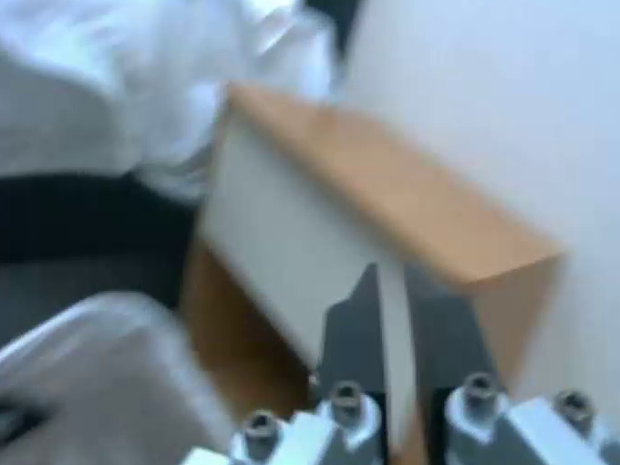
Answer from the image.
The real-world distance between point (428, 222) and point (255, 334) is approximately 0.465 m.
Of point (262, 172) and point (366, 57), the one farther from the camera is point (366, 57).
The nearer to the camera, of point (417, 13) and point (244, 156), is point (244, 156).
